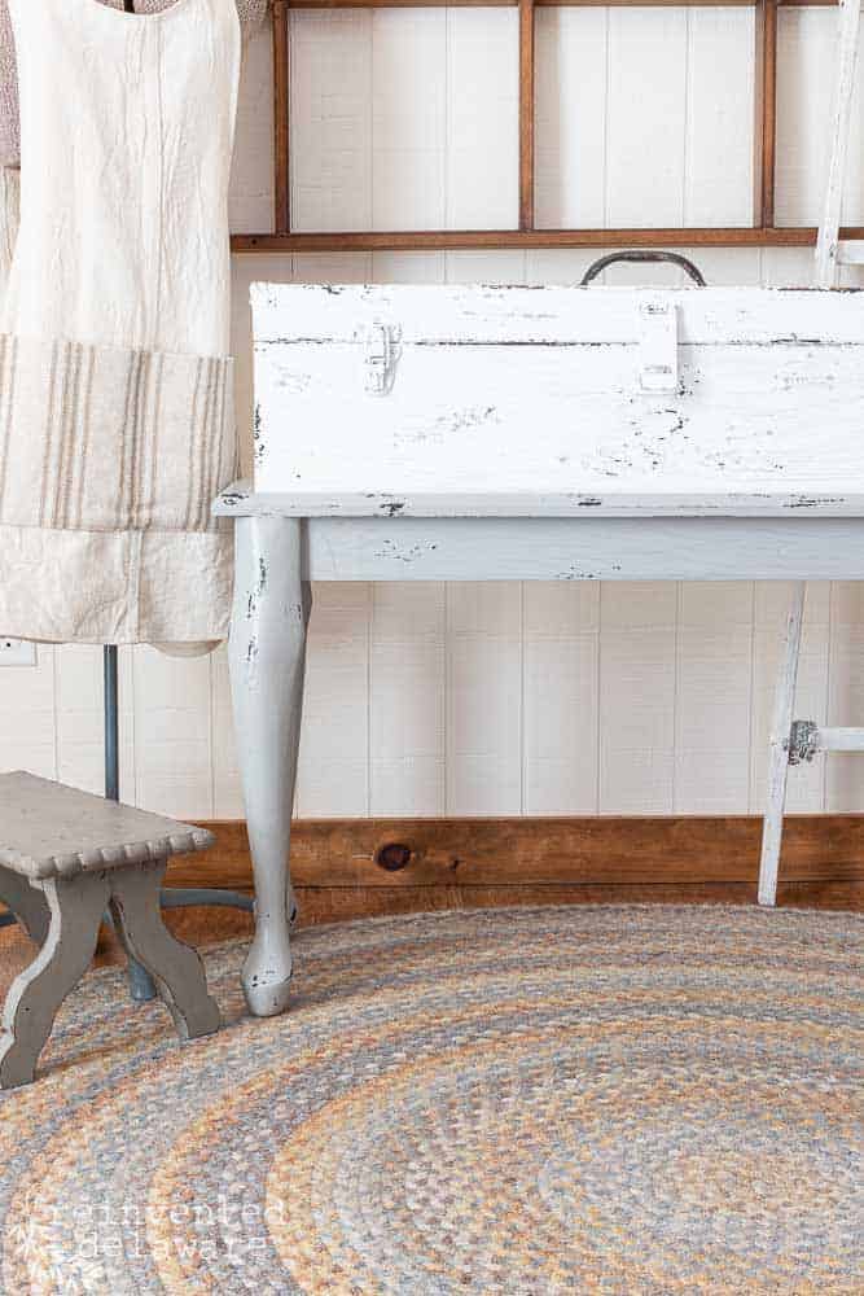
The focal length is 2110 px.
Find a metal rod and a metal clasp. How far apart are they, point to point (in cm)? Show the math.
Metal rod: at (112, 723), depth ≈ 304.1 cm
Metal clasp: at (658, 346), depth ≈ 275.2 cm
Difference in the image plane ≈ 90.7 cm
Depth difference = 304.1 − 275.2 = 28.9 cm
Total distance = √(difference in the image plane² + depth difference²) = √(90.7² + 28.9²) = 95.2 cm
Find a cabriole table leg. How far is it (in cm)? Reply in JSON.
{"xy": [268, 731], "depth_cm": 278.2}
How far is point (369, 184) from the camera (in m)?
3.38
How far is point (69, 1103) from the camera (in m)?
2.59
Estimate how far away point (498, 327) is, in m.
2.77
